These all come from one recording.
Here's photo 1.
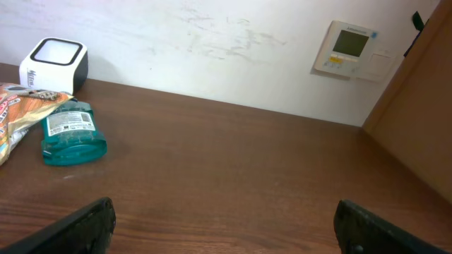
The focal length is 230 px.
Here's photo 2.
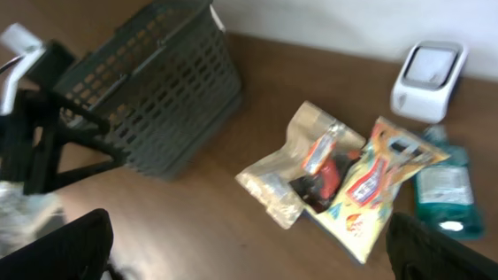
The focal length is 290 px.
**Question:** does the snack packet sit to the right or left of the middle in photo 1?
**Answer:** Left

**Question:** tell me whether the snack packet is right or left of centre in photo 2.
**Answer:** Right

